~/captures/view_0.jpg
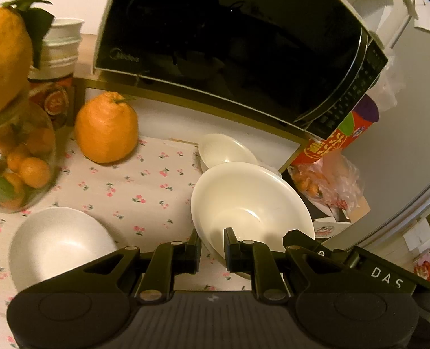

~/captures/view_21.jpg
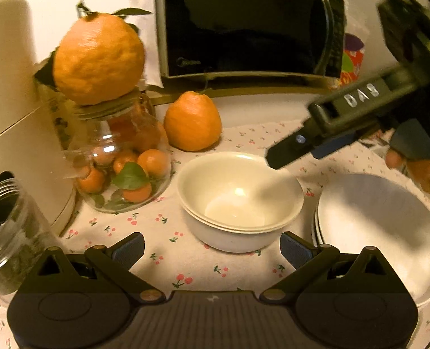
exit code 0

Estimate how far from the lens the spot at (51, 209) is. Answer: 17.0 cm
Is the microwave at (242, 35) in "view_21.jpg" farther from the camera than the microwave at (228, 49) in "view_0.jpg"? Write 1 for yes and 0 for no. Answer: 1
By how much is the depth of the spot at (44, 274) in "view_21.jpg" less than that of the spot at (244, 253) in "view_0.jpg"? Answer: 4.3 cm
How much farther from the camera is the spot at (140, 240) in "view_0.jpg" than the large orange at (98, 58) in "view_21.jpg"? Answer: 9.5 cm
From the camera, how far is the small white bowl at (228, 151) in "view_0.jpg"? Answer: 37.2 cm
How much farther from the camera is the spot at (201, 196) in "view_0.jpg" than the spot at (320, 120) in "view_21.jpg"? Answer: 6.3 cm
